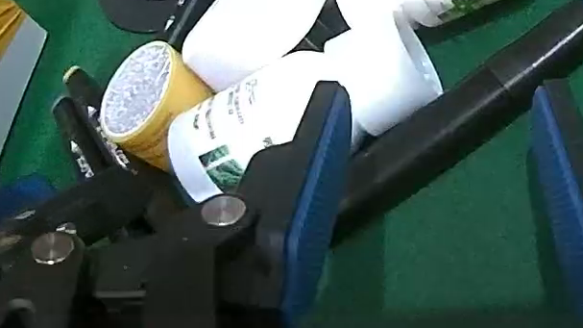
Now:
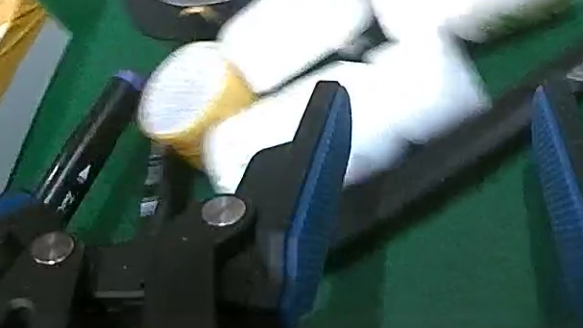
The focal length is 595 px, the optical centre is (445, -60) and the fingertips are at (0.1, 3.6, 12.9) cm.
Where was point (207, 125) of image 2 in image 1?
[166, 123]
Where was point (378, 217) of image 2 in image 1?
[342, 212]
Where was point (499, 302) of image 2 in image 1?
[471, 299]
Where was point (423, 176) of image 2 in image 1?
[384, 169]
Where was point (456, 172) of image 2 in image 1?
[417, 165]
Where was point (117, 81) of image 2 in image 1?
[87, 78]
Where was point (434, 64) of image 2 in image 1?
[391, 52]
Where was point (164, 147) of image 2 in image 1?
[118, 148]
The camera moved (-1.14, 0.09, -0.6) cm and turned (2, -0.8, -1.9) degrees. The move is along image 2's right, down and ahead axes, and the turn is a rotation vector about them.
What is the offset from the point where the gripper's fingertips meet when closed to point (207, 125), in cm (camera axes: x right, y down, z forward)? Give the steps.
In image 1: (166, 123)
Lens distortion: too large to triangulate
Estimated depth ≈ 18.1 cm
Right of the camera ≈ -8.0 cm
Down from the camera ≈ 6.2 cm
Offset = (right, down, depth) − fingertips = (-8.0, 6.2, 18.1) − (0.1, 3.6, 12.9) = (-8.1, 2.6, 5.2) cm
Between the fingers? no
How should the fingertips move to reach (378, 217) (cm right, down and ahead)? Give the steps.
In image 1: (342, 212)
Lens distortion: too large to triangulate
Estimated depth ≈ 15.6 cm
Right of the camera ≈ -1.9 cm
Down from the camera ≈ 7.9 cm
Offset = (right, down, depth) − fingertips = (-1.9, 7.9, 15.6) − (0.1, 3.6, 12.9) = (-2.0, 4.3, 2.7) cm
Between the fingers? no
